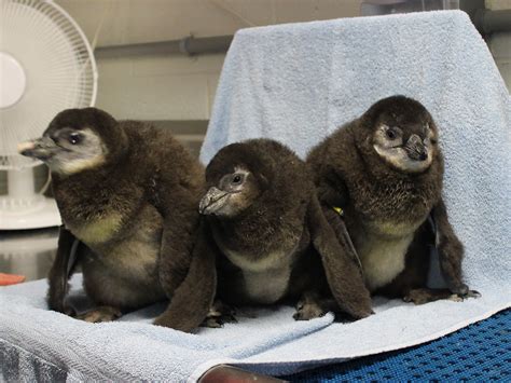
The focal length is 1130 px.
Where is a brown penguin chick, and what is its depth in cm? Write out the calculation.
Pixel: (124, 214)
Endpoints: (83, 110), (169, 326)
Size in pixels = sqrt((169 - 83)^2 + (326 - 110)^2) = 232 px
Real size ≈ 25.0 cm
Depth = focal length * real size / size in pixels = 1130 * 25.0 / 232 = 121.8 cm
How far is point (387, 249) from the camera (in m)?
1.263
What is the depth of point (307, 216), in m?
1.226
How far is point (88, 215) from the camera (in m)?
1.196
